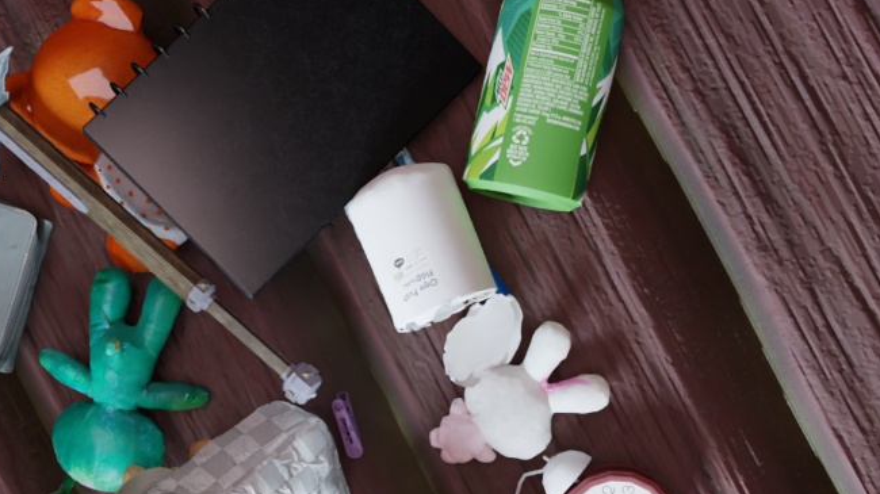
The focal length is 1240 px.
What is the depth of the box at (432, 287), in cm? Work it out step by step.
Opposite edges: (384, 172), (484, 372)
True size ≈ 15.4 cm
Apparent size = √((484 − 384)² + (372 − 172)²) = 224 px
Distance = focal length × true size ÷ apparent size = 1240 × 15.4 ÷ 224 = 85.2 cm
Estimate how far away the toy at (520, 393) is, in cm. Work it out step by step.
Opposite edges: (432, 446), (571, 338)
True size ≈ 12.4 cm
Apparent size = √((571 − 432)² + (446 − 338)²) = 176 px
Distance = focal length × true size ÷ apparent size = 1240 × 12.4 ÷ 176 = 87.4 cm
